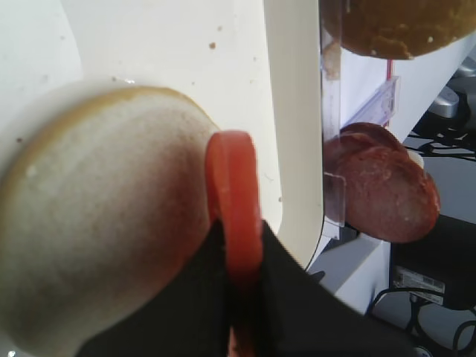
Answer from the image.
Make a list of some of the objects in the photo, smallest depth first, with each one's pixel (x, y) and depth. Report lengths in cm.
white bread slice: [103, 208]; 10.7 cm
brown bread bun: [384, 29]; 17.0 cm
white tray: [253, 65]; 17.2 cm
salami slice: [389, 197]; 20.7 cm
salami slice: [383, 137]; 22.7 cm
clear plastic holder: [380, 107]; 32.4 cm
black electronic device: [444, 262]; 37.7 cm
black electronic device: [448, 129]; 82.0 cm

